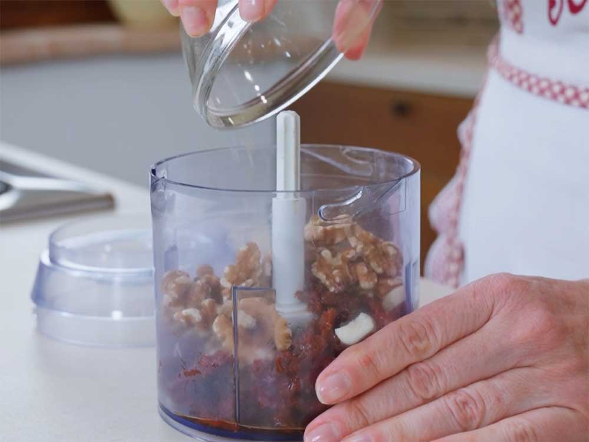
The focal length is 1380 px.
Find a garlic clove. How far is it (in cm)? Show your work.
Location: (356, 329)
Edges: (339, 339), (373, 319)
Size in pixels = √((373 − 339)² + (339 − 319)²) = 39 px
Actual size ≈ 1.6 cm
Distance = focal length × actual size / size in pixels = 1380 × 1.6 / 39 = 56.6 cm
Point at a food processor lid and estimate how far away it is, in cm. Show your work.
Location: (98, 282)
Edges: (82, 343), (114, 216)
Size in pixels = √((114 − 82)² + (343 − 216)²) = 131 px
Actual size ≈ 6.7 cm
Distance = focal length × actual size / size in pixels = 1380 × 6.7 / 131 = 70.6 cm
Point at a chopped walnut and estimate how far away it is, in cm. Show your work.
Location: (243, 270)
Edges: (224, 297), (258, 247)
Size in pixels = √((258 − 224)² + (297 − 247)²) = 60 px
Actual size ≈ 2.4 cm
Distance = focal length × actual size / size in pixels = 1380 × 2.4 / 60 = 55.2 cm
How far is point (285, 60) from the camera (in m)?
0.65
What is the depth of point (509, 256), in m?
0.86
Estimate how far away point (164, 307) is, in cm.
58.8
